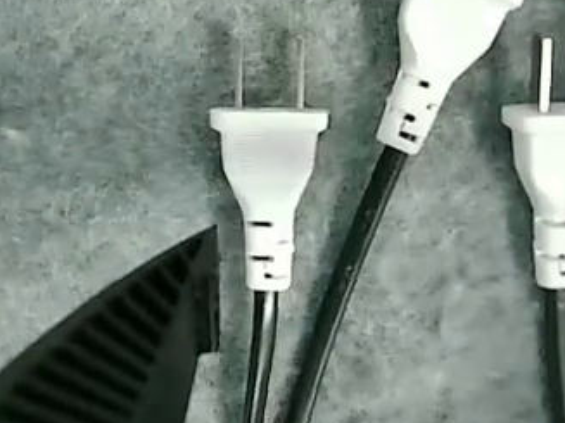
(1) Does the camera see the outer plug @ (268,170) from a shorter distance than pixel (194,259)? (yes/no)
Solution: no
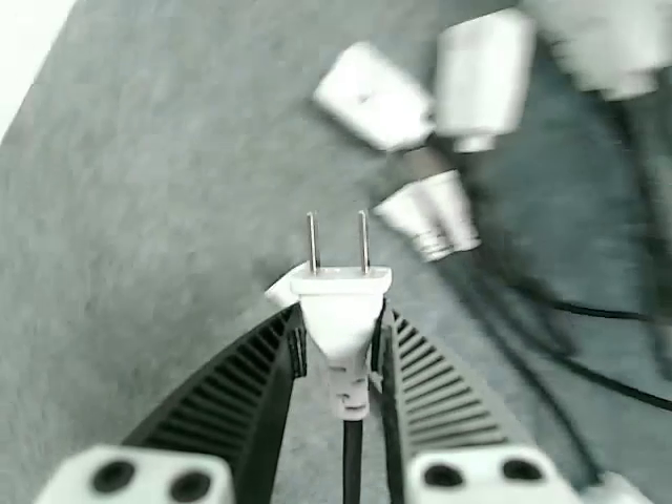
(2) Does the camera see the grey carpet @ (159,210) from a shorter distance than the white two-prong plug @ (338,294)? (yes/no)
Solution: no
